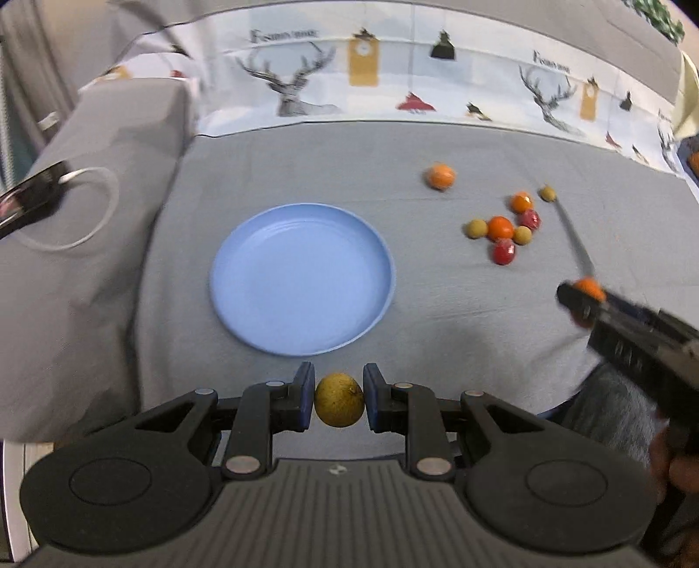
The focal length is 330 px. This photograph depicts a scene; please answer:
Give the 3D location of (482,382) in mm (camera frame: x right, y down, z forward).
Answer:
(149, 95, 310)

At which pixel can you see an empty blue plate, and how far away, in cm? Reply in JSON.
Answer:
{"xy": [300, 280], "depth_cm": 36.2}

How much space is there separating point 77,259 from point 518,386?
46.3cm

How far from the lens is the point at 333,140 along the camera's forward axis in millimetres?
508

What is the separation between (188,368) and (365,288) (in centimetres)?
21.0

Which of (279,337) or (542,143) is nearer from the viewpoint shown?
(279,337)

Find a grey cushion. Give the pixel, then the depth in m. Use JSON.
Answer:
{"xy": [87, 209], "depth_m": 0.247}

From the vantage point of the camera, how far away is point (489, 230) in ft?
1.324

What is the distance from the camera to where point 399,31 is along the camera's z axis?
483 mm

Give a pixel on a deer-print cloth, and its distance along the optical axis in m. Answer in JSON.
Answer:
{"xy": [394, 87], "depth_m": 0.575}

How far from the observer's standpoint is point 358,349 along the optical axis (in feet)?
1.075

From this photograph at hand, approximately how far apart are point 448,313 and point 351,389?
0.254 metres

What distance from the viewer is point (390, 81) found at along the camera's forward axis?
0.568 m

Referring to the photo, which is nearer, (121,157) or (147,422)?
(147,422)

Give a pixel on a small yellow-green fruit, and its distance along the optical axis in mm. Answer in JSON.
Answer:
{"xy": [339, 406], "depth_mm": 120}

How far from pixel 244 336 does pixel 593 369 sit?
1.353 feet

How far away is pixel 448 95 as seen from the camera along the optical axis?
581 millimetres

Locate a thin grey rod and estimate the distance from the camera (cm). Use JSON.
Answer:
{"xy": [574, 239], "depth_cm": 41.2}

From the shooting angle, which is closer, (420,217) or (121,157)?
(121,157)

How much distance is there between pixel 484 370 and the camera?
31.6cm

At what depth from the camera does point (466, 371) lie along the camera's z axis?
31.6 cm

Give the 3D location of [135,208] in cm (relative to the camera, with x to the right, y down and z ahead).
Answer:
(-23.8, -9.6, 31.3)
